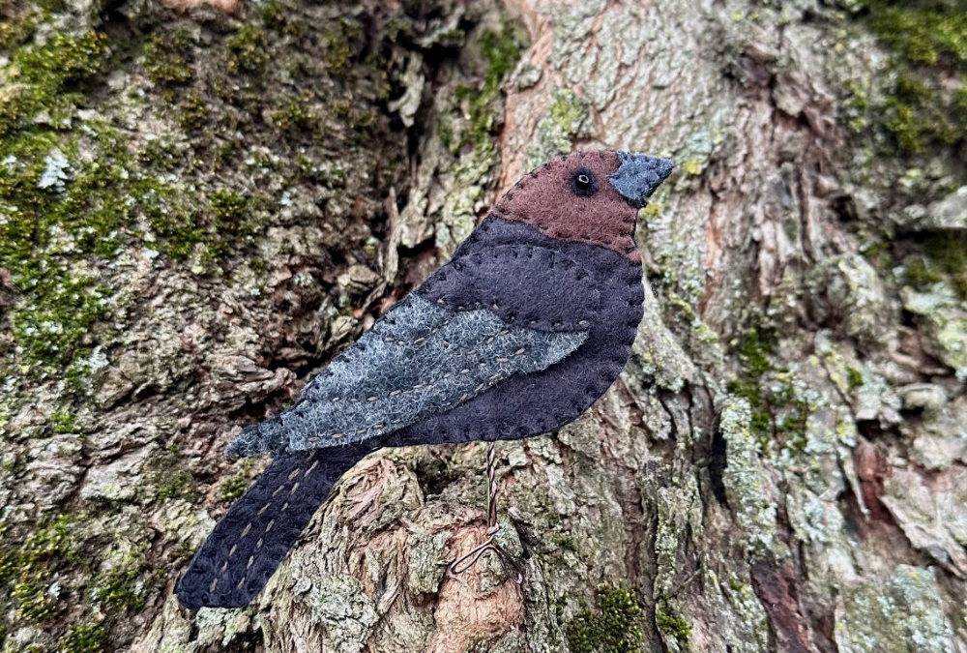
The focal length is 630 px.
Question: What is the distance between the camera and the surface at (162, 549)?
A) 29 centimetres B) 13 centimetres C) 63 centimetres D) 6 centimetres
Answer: B

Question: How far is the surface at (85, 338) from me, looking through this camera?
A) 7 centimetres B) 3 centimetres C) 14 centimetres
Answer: C

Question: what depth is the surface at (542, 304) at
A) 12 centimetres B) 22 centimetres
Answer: A

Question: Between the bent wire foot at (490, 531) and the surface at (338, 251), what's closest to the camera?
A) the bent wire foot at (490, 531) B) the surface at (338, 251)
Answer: A

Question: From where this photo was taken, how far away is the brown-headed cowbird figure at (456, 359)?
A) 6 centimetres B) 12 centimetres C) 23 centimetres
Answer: B

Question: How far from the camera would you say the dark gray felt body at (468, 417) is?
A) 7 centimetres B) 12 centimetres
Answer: B

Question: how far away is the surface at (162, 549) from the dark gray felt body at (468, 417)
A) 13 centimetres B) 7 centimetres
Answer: B

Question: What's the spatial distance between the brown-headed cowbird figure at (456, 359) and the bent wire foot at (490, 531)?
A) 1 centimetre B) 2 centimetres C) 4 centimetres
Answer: C

